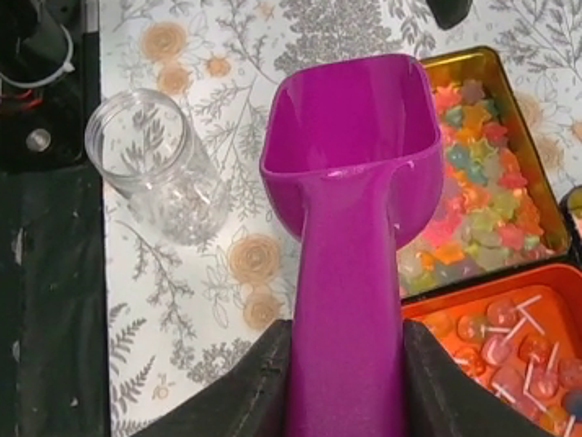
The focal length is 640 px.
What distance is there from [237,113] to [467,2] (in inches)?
11.80

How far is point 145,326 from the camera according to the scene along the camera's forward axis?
1.581ft

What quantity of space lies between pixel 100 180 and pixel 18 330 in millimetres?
131

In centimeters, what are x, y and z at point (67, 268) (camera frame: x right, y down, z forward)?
(-17.0, 3.9, 50.9)

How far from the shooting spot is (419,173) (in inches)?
7.24

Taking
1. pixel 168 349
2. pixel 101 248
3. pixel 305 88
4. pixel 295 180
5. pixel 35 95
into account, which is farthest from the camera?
pixel 35 95

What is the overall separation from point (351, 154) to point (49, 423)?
33.9 cm

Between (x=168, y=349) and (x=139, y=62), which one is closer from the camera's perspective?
(x=168, y=349)

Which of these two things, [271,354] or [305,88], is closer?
[271,354]

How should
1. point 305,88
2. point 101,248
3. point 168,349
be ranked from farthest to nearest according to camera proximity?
1. point 101,248
2. point 168,349
3. point 305,88

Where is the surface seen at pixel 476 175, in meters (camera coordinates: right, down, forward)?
(0.141, -0.033, 0.475)

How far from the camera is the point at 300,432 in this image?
0.351ft

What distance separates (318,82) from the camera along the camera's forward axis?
0.257 metres

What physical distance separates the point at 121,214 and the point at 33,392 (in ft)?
0.477

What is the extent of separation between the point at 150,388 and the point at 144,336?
39mm

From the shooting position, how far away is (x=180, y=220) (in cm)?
45.8

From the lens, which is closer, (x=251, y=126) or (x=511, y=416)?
(x=511, y=416)

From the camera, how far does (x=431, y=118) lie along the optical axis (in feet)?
0.687

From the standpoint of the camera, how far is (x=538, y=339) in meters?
0.432

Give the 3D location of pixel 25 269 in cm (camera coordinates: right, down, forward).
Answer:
(-20.3, 4.0, 51.2)

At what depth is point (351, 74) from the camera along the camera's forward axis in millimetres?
260

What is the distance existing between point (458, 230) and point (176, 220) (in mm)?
202

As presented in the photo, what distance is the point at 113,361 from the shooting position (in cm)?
47.5
